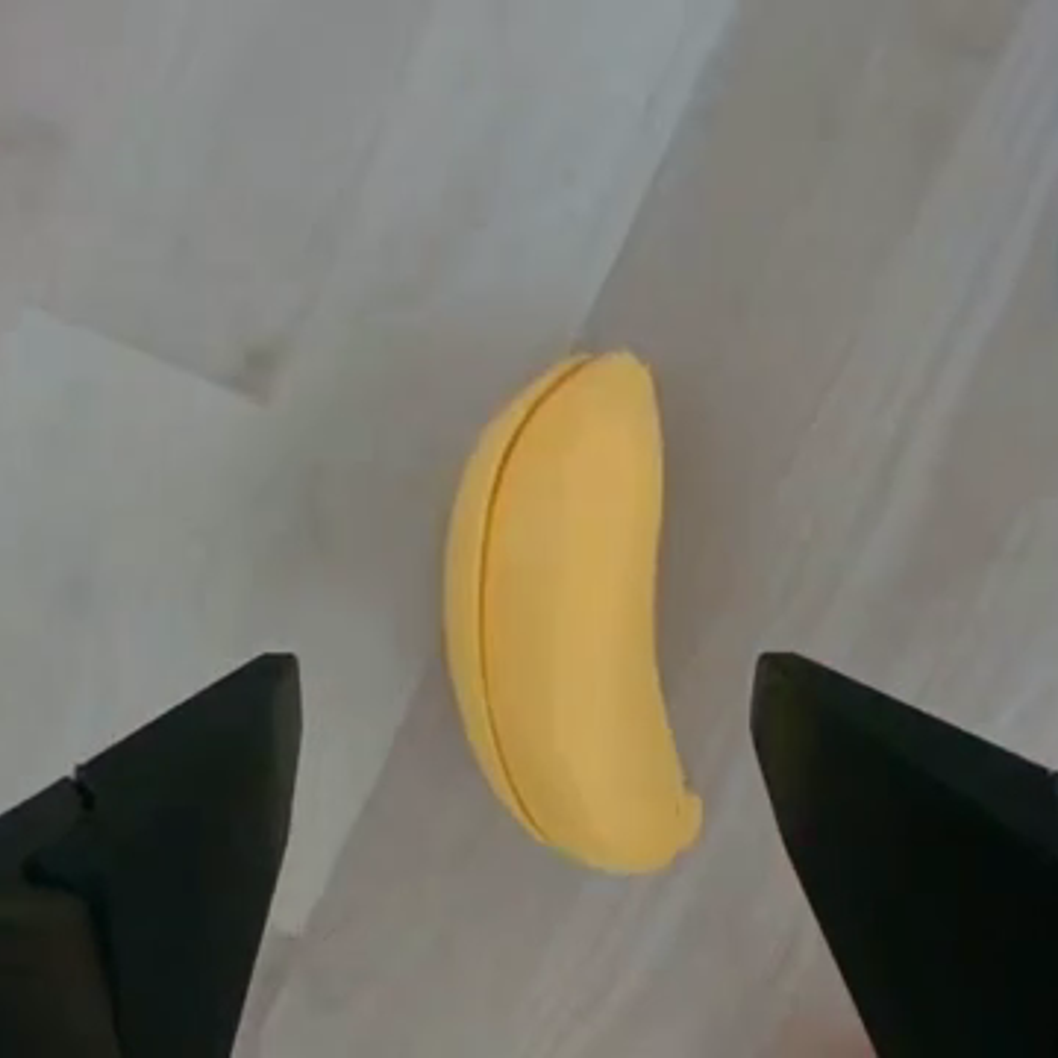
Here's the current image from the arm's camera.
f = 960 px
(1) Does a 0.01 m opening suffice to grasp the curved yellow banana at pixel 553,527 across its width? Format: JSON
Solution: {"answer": false}
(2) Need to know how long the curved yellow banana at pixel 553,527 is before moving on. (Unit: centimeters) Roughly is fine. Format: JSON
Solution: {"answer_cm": 8}
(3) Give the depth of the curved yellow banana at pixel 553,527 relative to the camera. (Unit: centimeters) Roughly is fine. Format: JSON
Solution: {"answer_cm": 15}
